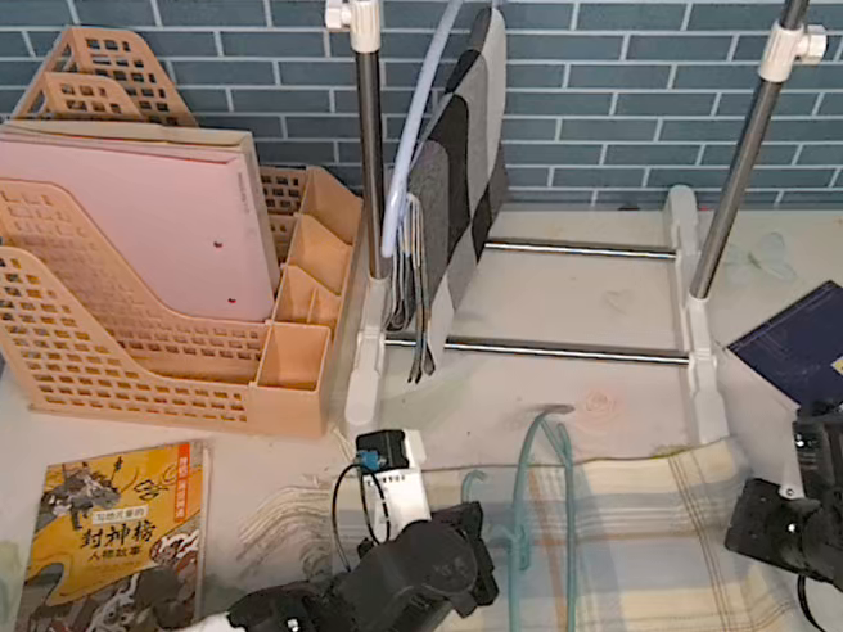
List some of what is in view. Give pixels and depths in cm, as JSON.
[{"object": "pink file folder", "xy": [189, 231], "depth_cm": 92.3}]
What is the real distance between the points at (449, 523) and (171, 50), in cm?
65.7
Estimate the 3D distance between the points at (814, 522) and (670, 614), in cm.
20.0
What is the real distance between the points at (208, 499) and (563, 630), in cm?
37.3
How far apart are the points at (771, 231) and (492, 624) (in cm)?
65.5
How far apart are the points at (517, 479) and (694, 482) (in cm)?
19.4
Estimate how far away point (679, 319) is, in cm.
110.0
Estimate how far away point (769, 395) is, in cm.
105.7
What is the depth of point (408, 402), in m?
1.05
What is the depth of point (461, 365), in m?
1.08
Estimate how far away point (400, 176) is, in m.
0.74
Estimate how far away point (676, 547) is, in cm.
92.5
